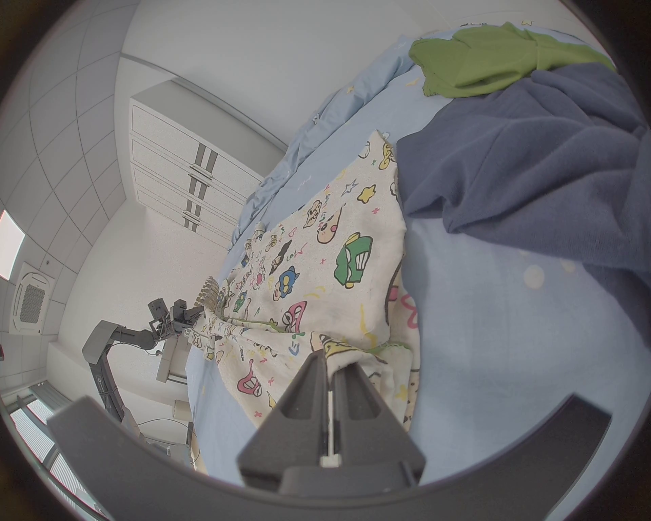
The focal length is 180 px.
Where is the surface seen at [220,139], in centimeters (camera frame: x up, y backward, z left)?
(97.4, -110.7, 83.5)

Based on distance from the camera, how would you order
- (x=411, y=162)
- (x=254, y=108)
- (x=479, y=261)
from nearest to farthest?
(x=479, y=261), (x=411, y=162), (x=254, y=108)

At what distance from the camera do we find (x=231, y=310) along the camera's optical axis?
1.145ft

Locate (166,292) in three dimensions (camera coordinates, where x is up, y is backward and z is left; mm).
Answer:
(-505, -2185, 2521)

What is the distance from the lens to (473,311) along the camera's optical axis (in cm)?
6.5

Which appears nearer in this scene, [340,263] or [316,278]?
[340,263]

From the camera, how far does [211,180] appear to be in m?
1.346

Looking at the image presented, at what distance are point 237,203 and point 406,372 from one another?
187.3cm

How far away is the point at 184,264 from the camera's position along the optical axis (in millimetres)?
2204

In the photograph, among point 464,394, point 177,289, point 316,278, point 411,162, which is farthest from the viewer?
point 177,289

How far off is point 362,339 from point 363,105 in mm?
608

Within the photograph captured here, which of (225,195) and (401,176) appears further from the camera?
(225,195)

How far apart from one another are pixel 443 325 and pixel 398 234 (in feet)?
0.197

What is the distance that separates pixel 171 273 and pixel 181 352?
1.496 meters

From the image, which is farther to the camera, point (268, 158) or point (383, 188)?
point (268, 158)

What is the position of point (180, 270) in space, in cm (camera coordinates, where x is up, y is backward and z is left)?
(-15.2, -220.7, 218.0)

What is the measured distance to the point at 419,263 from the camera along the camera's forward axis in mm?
99

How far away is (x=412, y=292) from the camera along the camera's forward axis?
0.094 metres

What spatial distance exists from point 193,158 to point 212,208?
0.607 metres

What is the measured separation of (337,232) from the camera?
0.181 metres

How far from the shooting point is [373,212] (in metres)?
0.140

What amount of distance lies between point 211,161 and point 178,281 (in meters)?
2.052

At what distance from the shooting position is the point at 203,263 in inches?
91.95
